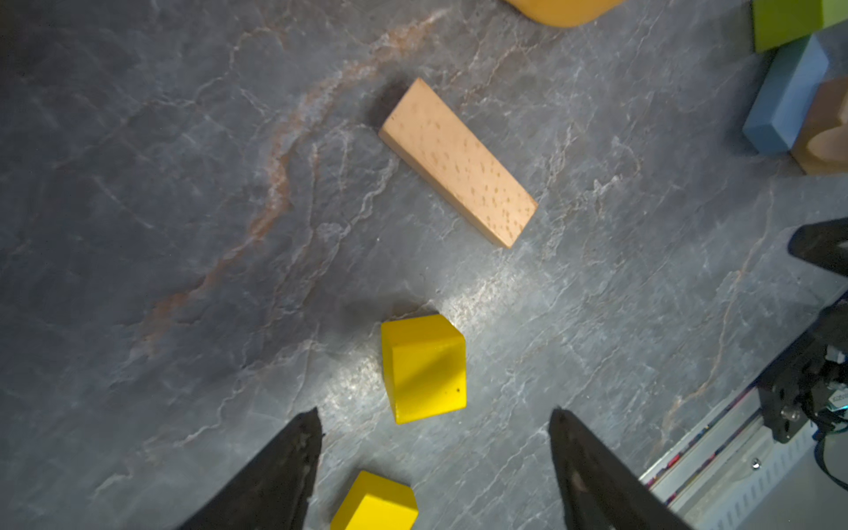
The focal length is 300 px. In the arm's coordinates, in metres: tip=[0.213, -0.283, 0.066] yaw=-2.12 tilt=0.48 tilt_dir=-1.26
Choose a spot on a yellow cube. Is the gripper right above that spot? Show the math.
Yellow cube: at (378, 506)
Going straight down, the gripper lands at: (409, 393)
Gap right in the picture ~ -0.010 m
Gap up in the picture ~ -0.059 m
Picture right, in the arm's axes = (cos(yaw), sin(yaw)) = (cos(-2.12), sin(-2.12)) = (-0.522, -0.853)
Picture up, in the arm's axes = (-sin(yaw), cos(yaw)) = (0.853, -0.522)
Move = gap right * picture right + gap up * picture up = -0.010 * (-0.522, -0.853) + (-0.059) * (0.853, -0.522) = (-0.045, 0.039) m
Target = tip + move = (0.213, -0.283) + (-0.045, 0.039) = (0.168, -0.244) m
Length of the move = sqrt((-0.045)**2 + 0.039**2) = 0.060 m
Lined up (within 0.02 m)? 0.060 >= 0.02, so no
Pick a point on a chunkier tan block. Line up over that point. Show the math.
Chunkier tan block: at (425, 133)
Going straight down, the gripper lands at: (409, 393)
Gap right in the picture ~ 0.011 m
Gap up in the picture ~ 0.095 m
Picture right, in the arm's axes = (cos(yaw), sin(yaw)) = (cos(-2.12), sin(-2.12)) = (-0.522, -0.853)
Picture up, in the arm's axes = (-sin(yaw), cos(yaw)) = (0.853, -0.522)
Move = gap right * picture right + gap up * picture up = 0.011 * (-0.522, -0.853) + 0.095 * (0.853, -0.522) = (0.075, -0.059) m
Target = tip + move = (0.213, -0.283) + (0.075, -0.059) = (0.288, -0.342) m
Length of the move = sqrt(0.075**2 + (-0.059)**2) = 0.095 m
Lined up before the move (within 0.02 m)? 0.095 >= 0.02, so no
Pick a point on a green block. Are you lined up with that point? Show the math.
Green block: at (773, 34)
Going straight down, the gripper lands at: (409, 393)
Gap right in the picture ~ 0.232 m
Gap up in the picture ~ 0.167 m
Picture right, in the arm's axes = (cos(yaw), sin(yaw)) = (cos(-2.12), sin(-2.12)) = (-0.522, -0.853)
Picture up, in the arm's axes = (-sin(yaw), cos(yaw)) = (0.853, -0.522)
Move = gap right * picture right + gap up * picture up = 0.232 * (-0.522, -0.853) + 0.167 * (0.853, -0.522) = (0.021, -0.285) m
Target = tip + move = (0.213, -0.283) + (0.021, -0.285) = (0.234, -0.568) m
Length of the move = sqrt(0.021**2 + (-0.285)**2) = 0.286 m
Lined up (within 0.02 m)? 0.286 >= 0.02, so no
